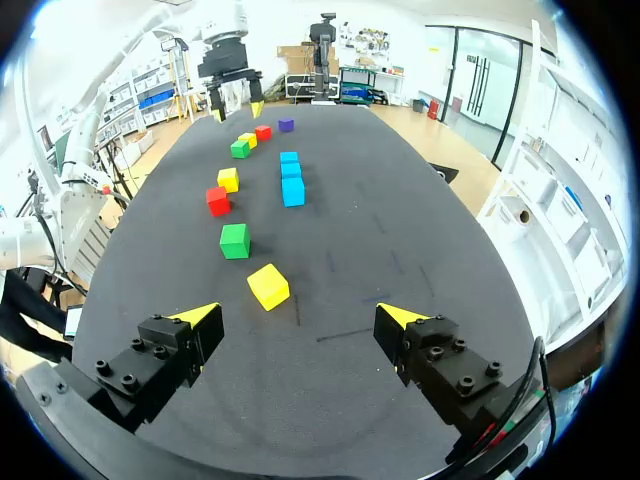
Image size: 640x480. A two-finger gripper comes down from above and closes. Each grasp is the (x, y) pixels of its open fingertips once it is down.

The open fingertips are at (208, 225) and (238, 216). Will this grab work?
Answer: No

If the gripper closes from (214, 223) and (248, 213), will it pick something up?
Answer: No

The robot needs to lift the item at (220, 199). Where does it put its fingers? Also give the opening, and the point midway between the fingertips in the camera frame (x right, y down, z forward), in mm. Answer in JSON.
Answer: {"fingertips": [[204, 210], [236, 200]], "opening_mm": 52, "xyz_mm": [-133, -43, 305]}

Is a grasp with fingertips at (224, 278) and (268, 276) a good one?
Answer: No

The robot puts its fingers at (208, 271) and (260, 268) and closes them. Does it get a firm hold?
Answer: No

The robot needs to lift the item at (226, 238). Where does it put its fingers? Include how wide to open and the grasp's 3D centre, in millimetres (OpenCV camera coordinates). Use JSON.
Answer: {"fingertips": [[218, 246], [257, 245]], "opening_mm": 52, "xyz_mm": [-85, 16, 253]}

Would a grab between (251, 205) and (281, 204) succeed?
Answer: No

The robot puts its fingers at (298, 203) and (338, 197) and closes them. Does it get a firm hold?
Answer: No

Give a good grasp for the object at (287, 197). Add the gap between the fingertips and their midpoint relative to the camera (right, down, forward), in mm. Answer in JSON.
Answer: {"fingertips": [[276, 197], [310, 194]], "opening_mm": 52, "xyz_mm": [-20, -57, 317]}

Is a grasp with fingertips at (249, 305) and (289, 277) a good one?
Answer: Yes

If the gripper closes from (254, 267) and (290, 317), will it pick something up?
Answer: Yes

